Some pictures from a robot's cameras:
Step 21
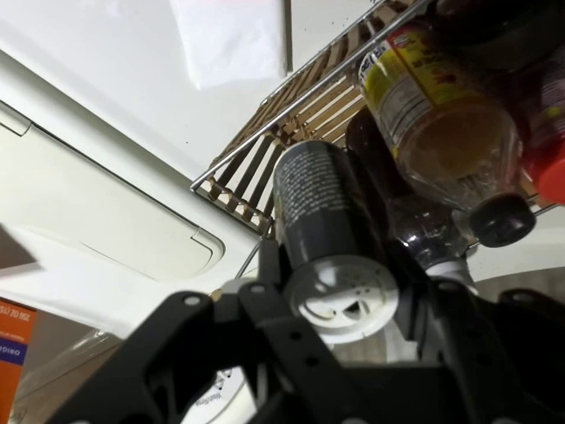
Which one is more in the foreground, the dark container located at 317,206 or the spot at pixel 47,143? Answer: the dark container located at 317,206
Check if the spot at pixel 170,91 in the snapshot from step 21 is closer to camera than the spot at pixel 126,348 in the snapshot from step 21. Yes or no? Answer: no
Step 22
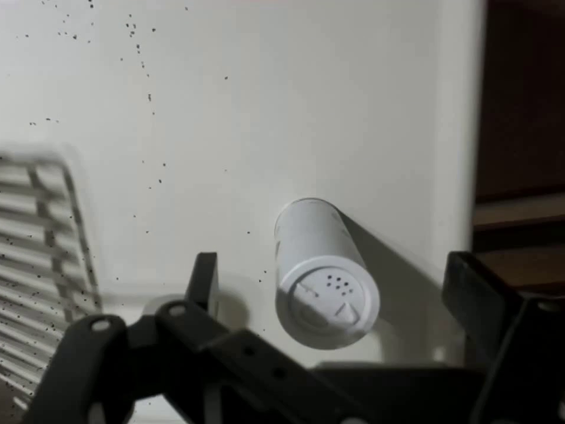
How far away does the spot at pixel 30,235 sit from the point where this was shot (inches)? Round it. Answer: 10in
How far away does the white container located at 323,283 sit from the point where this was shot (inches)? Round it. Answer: 7in
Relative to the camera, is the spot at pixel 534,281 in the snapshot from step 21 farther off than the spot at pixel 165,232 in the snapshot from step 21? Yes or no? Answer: yes
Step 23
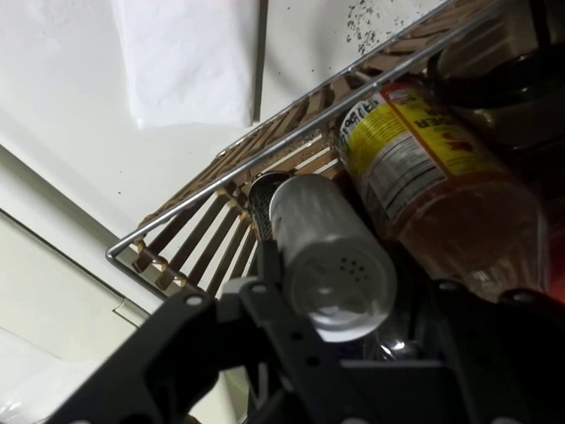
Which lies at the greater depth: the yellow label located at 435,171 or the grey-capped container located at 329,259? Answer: the yellow label
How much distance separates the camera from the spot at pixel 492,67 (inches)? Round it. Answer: 10in
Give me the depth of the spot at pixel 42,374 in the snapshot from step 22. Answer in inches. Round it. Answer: 11in
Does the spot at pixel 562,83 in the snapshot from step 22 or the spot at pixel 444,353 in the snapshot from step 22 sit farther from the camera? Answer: the spot at pixel 562,83 in the snapshot from step 22
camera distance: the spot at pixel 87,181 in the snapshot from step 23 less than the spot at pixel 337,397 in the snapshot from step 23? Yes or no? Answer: no
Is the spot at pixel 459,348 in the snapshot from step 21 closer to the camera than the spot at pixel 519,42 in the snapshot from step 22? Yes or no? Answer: yes
